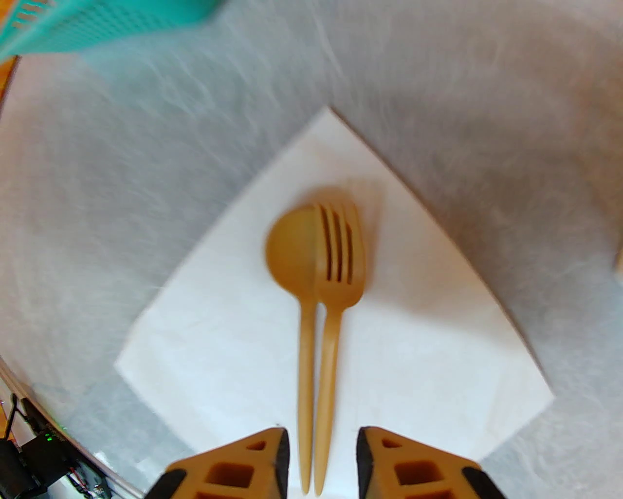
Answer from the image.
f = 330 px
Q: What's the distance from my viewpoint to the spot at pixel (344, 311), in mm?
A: Somewhere near 155 millimeters.
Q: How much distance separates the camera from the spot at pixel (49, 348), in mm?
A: The spot at pixel (49, 348) sits about 233 millimeters away.
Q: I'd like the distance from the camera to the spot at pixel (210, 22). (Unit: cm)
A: Close to 15.2 centimeters.
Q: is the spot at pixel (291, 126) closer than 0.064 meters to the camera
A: no
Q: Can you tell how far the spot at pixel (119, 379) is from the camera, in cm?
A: Looks like 20.5 centimeters.
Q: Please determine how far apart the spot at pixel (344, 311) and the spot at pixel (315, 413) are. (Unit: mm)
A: About 60 millimeters apart.
